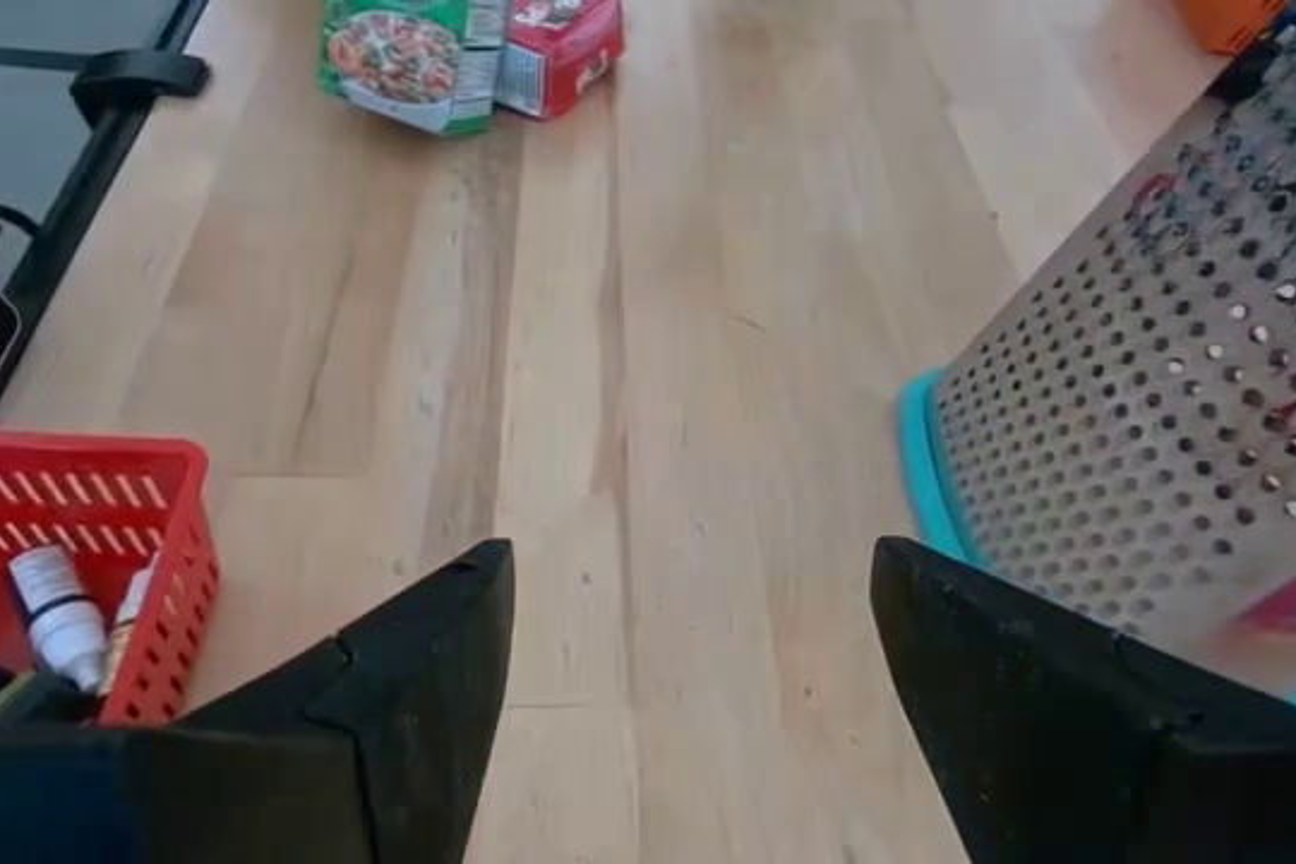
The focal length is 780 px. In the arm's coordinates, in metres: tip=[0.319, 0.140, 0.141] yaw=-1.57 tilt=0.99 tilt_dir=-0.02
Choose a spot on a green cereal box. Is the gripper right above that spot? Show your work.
Green cereal box: at (411, 49)
Where the gripper would land: (637, 789)
Gap right in the picture ~ -0.099 m
Gap up in the picture ~ 0.290 m
Picture right, in the arm's axes = (cos(yaw), sin(yaw)) = (cos(-1.57), sin(-1.57)) = (0.001, -1.000)
Picture up, in the arm's axes = (-sin(yaw), cos(yaw)) = (1.000, 0.001)
Move = gap right * picture right + gap up * picture up = -0.099 * (0.001, -1.000) + 0.290 * (1.000, 0.001) = (0.290, 0.099) m
New position = tip + move = (0.319, 0.140) + (0.290, 0.099) = (0.609, 0.239) m
Distance to move = sqrt(0.290**2 + 0.099**2) = 0.306 m
Lined up (within 0.02 m)? 0.306 >= 0.02, so no
